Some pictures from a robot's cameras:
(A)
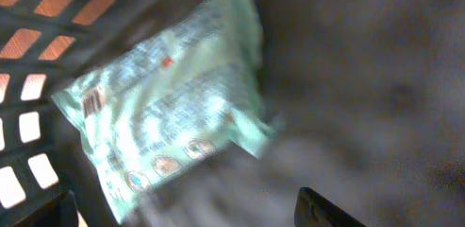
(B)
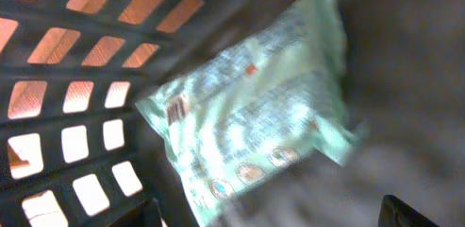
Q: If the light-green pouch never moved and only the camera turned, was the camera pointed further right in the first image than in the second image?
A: yes
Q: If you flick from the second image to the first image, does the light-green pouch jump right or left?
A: left
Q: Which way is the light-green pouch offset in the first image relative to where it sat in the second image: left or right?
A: left
